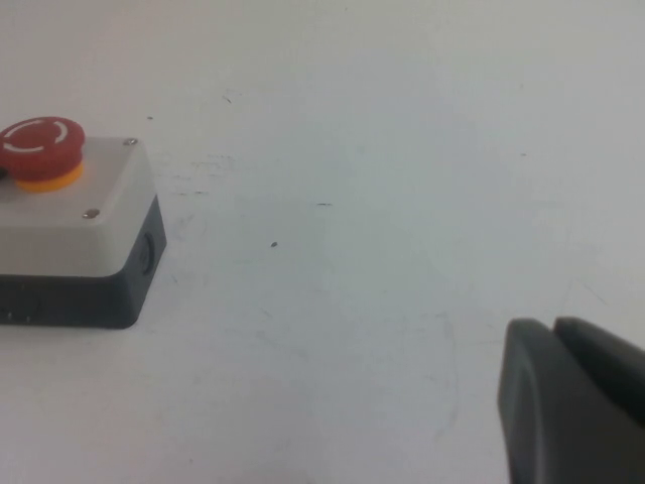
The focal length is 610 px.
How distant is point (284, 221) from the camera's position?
0.353 metres

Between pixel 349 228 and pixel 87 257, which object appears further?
pixel 349 228

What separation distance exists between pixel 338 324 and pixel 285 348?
29 mm

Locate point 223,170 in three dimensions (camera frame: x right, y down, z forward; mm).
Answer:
(-59, -50, 393)

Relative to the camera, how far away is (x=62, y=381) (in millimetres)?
274

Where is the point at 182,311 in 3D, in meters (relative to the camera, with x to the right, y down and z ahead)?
(-0.065, 0.031, 0.302)

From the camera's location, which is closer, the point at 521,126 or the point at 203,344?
the point at 203,344

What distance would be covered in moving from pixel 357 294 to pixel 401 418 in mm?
74

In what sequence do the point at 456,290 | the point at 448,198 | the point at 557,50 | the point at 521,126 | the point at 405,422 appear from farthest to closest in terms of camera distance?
the point at 557,50 > the point at 521,126 > the point at 448,198 > the point at 456,290 > the point at 405,422

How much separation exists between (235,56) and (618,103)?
303mm

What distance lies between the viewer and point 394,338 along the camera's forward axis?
285 millimetres

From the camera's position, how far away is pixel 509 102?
17.76 inches

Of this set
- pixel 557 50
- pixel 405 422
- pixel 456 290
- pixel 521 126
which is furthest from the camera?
pixel 557 50

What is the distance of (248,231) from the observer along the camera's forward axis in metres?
0.347

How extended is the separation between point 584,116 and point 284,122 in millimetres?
211

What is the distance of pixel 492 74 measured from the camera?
1.595 feet

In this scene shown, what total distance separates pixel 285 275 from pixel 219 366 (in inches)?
2.53

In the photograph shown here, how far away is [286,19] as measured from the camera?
0.584m

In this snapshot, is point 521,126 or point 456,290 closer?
point 456,290

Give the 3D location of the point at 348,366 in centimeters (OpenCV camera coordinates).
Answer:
(1.5, 5.3, 27.4)

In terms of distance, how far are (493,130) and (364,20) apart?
21.8 centimetres

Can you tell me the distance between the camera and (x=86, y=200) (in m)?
0.264

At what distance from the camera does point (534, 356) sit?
0.093 meters
